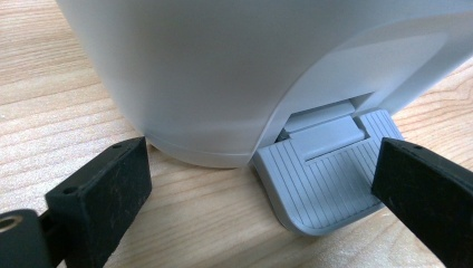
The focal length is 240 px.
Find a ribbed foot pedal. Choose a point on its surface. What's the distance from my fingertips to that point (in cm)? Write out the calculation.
Where the fingertips would meet: pixel (257, 150), depth ≈ 11.4 cm
Ribbed foot pedal: pixel (316, 178), depth ≈ 9.9 cm
Ahead = object depth - fingertip depth = 9.9 - 11.4 = -1.5 cm
Right of the fingertips ≈ 2.3 cm
Down from the fingertips ≈ 1.0 cm
Distance = √(ahead² + right² + down²) = √((-1.5)² + 2.3² + 1.0²) = 2.9 cm
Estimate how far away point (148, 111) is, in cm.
7.5
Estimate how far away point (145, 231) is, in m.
0.09
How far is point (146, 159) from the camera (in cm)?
8.5
